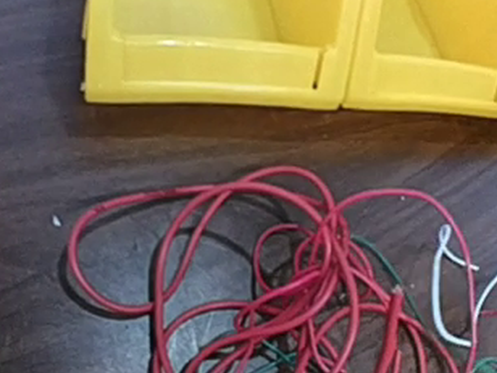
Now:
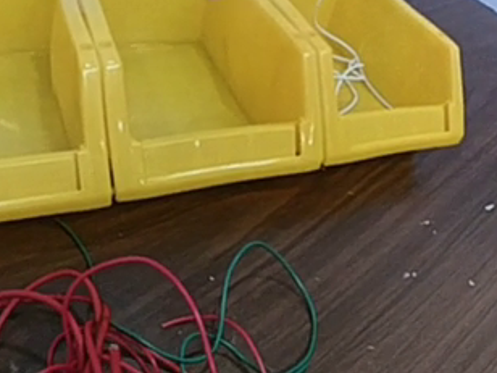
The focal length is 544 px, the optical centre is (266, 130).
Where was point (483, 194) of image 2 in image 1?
out of view
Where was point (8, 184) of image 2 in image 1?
[249, 68]
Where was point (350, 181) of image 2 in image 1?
out of view
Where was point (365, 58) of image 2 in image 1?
out of view
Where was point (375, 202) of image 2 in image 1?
out of view
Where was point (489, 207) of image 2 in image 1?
out of view
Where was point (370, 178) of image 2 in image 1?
out of view
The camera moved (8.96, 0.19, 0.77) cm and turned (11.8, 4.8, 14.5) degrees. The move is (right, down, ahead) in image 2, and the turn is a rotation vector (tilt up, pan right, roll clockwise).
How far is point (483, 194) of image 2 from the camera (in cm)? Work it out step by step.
Match in image 1: out of view, so can't triangulate
Depth ≈ 36.6 cm
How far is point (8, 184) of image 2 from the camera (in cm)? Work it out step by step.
Match in image 1: (249, 68)
Lens distortion: too large to triangulate
Depth ≈ 22.8 cm
